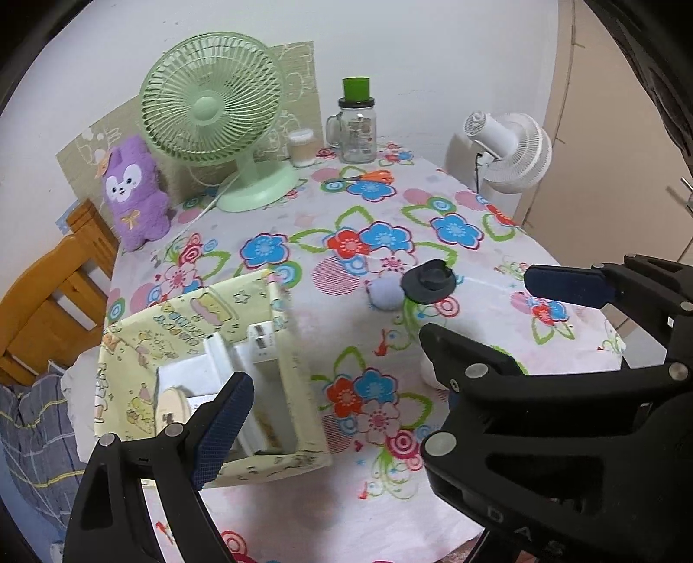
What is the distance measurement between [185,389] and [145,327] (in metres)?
0.084

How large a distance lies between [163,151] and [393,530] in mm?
539

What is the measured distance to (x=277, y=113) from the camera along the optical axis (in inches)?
11.93

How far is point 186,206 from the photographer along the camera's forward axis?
471 mm

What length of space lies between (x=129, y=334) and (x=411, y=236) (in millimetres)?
372

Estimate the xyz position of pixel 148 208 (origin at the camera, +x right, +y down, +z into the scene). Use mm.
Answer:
(-373, -176, 368)

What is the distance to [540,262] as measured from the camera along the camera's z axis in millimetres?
327

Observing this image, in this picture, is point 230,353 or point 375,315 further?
point 375,315

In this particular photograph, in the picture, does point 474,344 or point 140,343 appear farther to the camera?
point 140,343

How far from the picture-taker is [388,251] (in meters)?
0.349

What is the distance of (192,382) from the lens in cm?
24.6

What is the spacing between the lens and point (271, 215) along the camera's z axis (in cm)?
41.4

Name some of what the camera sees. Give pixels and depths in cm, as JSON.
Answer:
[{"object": "yellow patterned box", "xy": [299, 381], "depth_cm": 16.1}, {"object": "black round lid", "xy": [429, 280], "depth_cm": 29.6}, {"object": "pale blue ball", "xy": [386, 292], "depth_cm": 29.8}]

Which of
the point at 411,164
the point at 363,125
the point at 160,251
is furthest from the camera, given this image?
the point at 411,164

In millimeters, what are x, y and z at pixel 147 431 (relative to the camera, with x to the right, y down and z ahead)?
(-205, 130, 190)

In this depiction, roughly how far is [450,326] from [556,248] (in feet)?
4.104

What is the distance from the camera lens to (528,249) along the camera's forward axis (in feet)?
1.127

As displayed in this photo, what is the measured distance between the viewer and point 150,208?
0.372 meters
